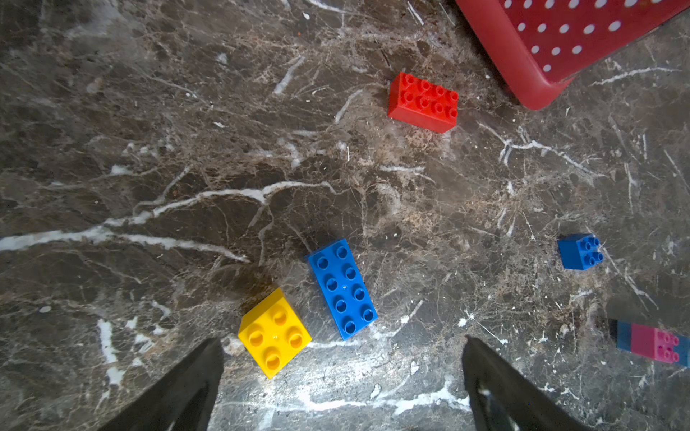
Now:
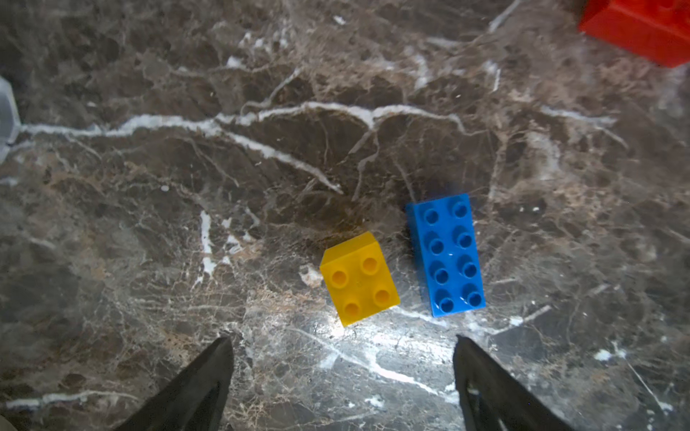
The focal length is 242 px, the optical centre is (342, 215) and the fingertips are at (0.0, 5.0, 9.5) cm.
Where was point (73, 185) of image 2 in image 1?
out of view
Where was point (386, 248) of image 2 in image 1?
[297, 296]
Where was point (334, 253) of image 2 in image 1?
[251, 317]
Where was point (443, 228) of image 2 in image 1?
[334, 269]
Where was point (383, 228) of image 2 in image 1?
[291, 281]
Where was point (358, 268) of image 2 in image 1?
[272, 324]
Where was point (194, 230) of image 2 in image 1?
[92, 343]
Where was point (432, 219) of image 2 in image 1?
[324, 265]
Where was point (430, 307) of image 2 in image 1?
[340, 334]
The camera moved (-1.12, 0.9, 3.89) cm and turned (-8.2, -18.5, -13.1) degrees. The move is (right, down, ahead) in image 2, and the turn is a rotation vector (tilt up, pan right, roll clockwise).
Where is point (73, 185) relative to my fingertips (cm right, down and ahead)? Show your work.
Match in image 1: out of view, so can't triangulate
Depth ≈ 15.6 cm
Right of the camera = (x − centre x) × depth / focal length = (73 − 342) × 15.6 / 242 = -17.3 cm
Down from the camera = (y − centre y) × depth / focal length = (185 − 215) × 15.6 / 242 = -1.9 cm
From the fingertips = (right, down, depth) − fingertips = (-17.3, -1.9, 15.6) − (0.0, 5.0, 9.5) = (-17.3, -6.9, 6.1) cm
If I closed now, would that point be between the fingertips? no
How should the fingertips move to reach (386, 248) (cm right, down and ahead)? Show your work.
Match in image 1: (297, 296)
Lens distortion: small
With the camera's turn undone = (297, 296) rotated by (8.2, 18.5, 13.1) degrees = (363, 255)
Parallax in x = 363 − 386 = -23 px
Pixels from centre = 363 − 342 = 21 px
Depth = (focal length × move right − pixels from centre × move ahead) / parallax = (242 × (-1.12) − 21 × 3.89) / (-23) = (-271.04 − 81.69) / (-23) = -352.73 / (-23) = 15.3 cm
Right of the camera ≈ 2.8 cm
Down from the camera ≈ 1.9 cm
From the fingertips = (right, down, depth) − fingertips = (2.8, 1.9, 15.3) − (0.0, 5.0, 9.5) = (2.8, -3.1, 5.8) cm
If I closed now, would that point be between the fingertips? no
